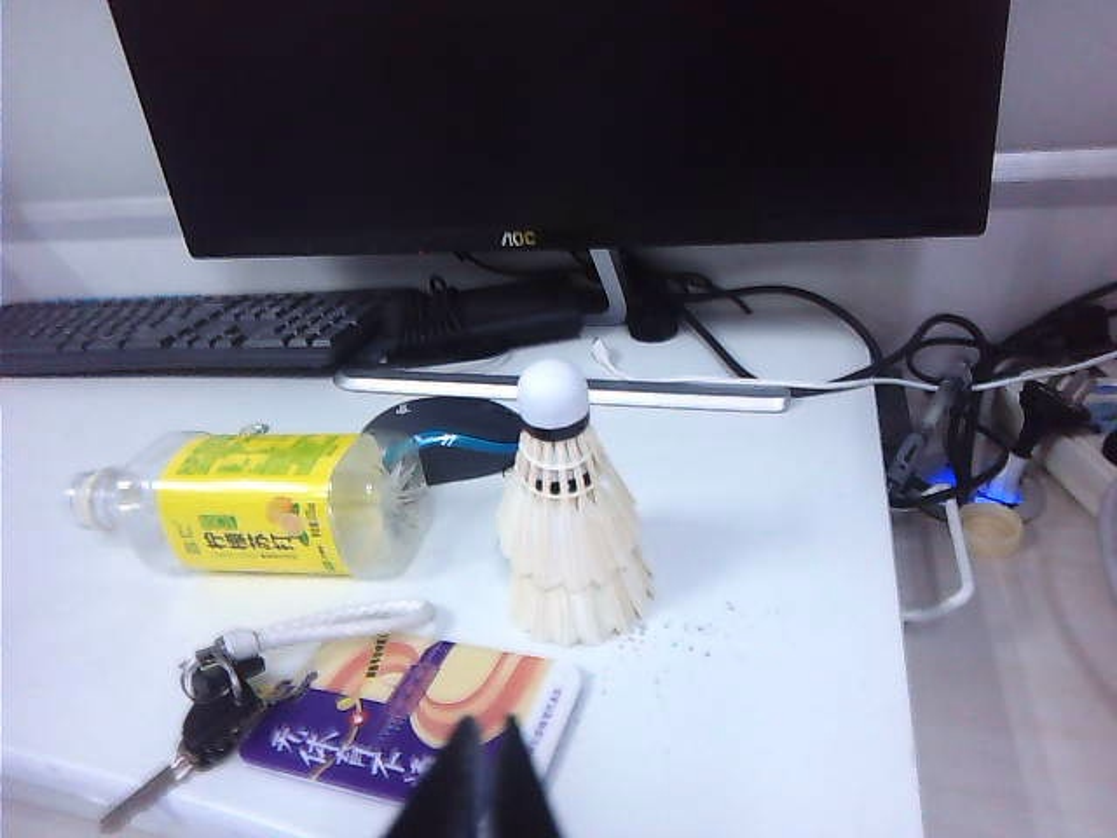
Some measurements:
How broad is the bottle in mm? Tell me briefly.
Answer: Somewhere near 64 mm.
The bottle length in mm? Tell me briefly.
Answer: Probably 176 mm.
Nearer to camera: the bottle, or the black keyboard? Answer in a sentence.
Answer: It's the bottle.
